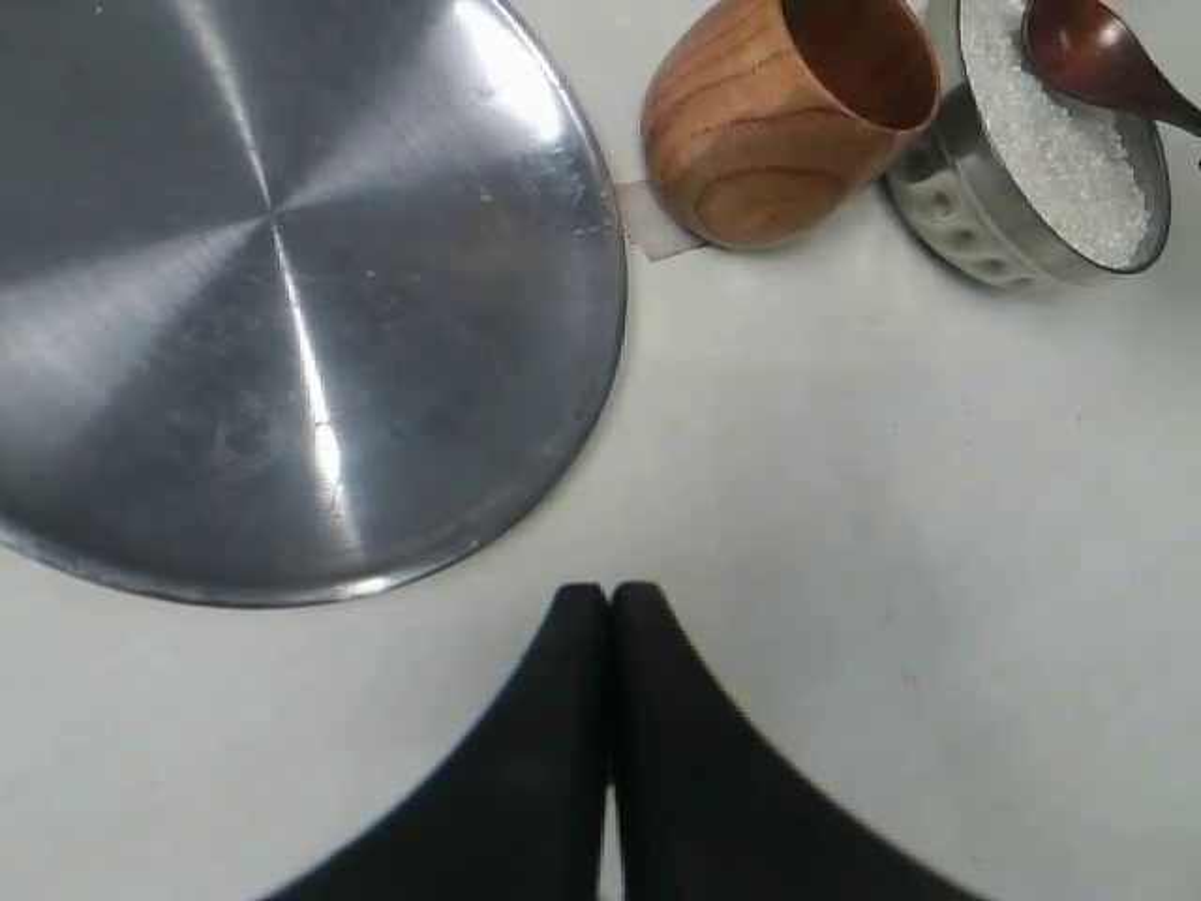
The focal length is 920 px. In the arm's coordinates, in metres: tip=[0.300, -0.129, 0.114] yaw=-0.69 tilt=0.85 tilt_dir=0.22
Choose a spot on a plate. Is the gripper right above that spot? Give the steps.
Plate: pixel (282, 284)
Where the gripper would land: (303, 660)
Error right in the image ≈ -0.013 m
Error up in the image ≈ 0.091 m
Image right, in the arm's axes = (cos(yaw), sin(yaw)) = (cos(-0.69), sin(-0.69)) = (0.771, -0.637)
Image up, in the arm's axes = (-sin(yaw), cos(yaw)) = (0.637, 0.771)
Move = error right × image right + error up × image up = -0.013 × (0.771, -0.637) + 0.091 × (0.637, 0.771) = (0.048, 0.078) m
Target = tip + move = (0.300, -0.129) + (0.048, 0.078) = (0.348, -0.051) m
Distance to move = √(0.048² + 0.078²) = 0.092 m
Lined up (within 0.02 m)? 0.092 ≥ 0.02, so no
